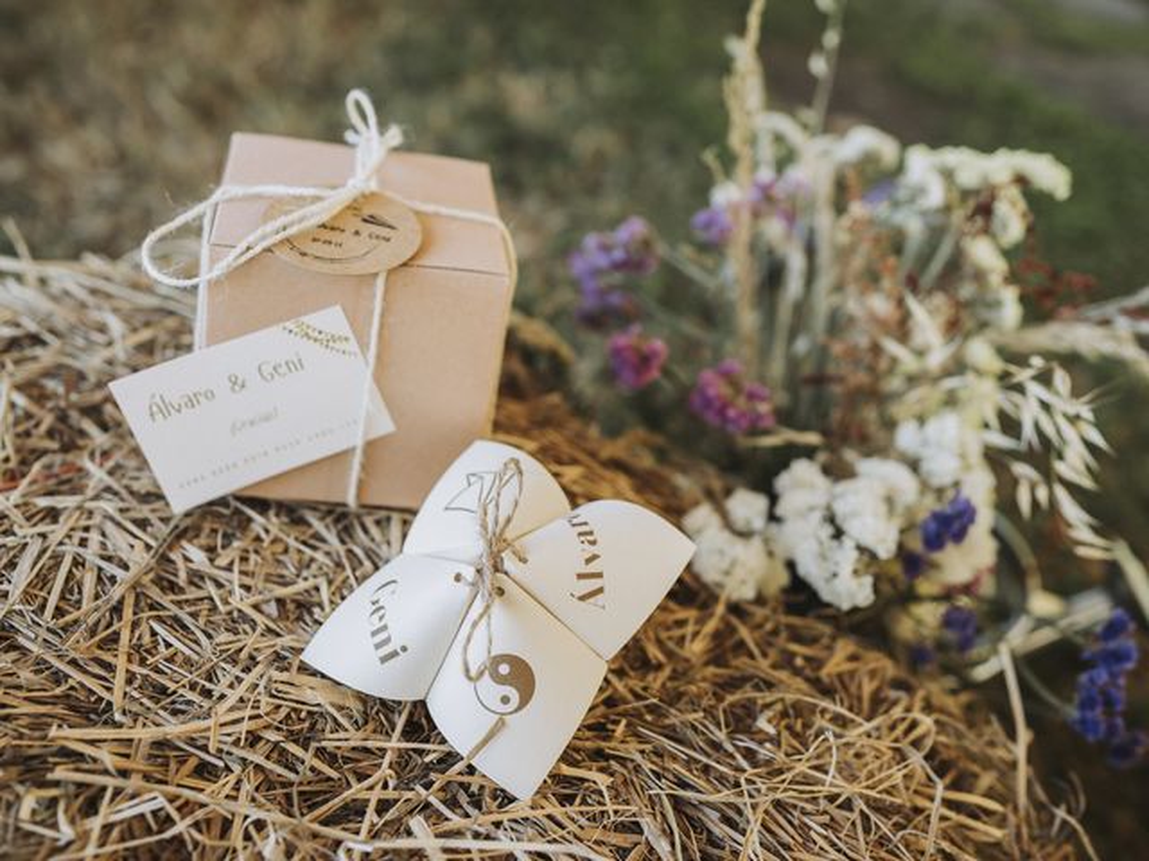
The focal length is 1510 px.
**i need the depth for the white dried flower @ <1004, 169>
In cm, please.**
47.4

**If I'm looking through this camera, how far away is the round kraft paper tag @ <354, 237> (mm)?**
403

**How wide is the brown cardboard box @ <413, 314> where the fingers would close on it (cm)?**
8.5

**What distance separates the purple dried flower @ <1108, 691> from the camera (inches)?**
17.3

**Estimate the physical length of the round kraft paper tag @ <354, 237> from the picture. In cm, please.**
4.0

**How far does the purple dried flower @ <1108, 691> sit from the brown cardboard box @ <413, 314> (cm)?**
22.8

